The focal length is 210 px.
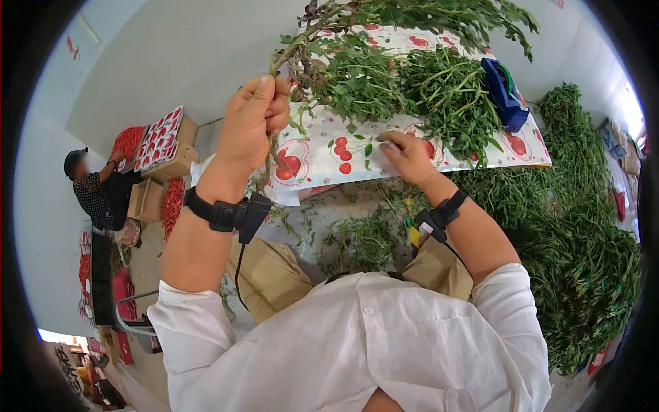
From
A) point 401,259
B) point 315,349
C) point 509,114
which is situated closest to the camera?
point 315,349

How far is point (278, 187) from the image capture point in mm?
450

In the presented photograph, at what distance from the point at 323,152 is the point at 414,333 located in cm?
38.6

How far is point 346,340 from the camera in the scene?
19.3cm

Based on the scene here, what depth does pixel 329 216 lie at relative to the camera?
3.086 feet

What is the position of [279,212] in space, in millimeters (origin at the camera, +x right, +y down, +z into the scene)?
(-261, 32, 983)

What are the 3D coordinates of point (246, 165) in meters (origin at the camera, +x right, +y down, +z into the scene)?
(-0.096, -0.043, 0.214)

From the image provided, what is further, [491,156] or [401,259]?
[401,259]

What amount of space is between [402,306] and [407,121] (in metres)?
0.40

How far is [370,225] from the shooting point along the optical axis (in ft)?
2.92

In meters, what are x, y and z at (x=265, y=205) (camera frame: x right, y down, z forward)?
(-0.093, 0.000, 0.276)

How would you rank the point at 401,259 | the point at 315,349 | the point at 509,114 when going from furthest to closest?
the point at 401,259
the point at 509,114
the point at 315,349

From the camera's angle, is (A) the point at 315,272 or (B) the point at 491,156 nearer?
(B) the point at 491,156

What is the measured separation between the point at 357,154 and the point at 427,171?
0.17 metres

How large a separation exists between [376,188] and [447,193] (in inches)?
24.98

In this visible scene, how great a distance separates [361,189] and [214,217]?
789 mm

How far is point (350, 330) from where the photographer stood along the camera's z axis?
0.673 ft

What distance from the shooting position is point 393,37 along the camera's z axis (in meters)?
0.56

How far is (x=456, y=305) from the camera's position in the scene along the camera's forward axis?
0.693 ft

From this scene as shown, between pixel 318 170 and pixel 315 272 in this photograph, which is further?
pixel 315 272

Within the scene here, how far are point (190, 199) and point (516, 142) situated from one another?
691 millimetres

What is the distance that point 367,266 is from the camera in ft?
2.75

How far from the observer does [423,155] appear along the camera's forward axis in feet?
1.05
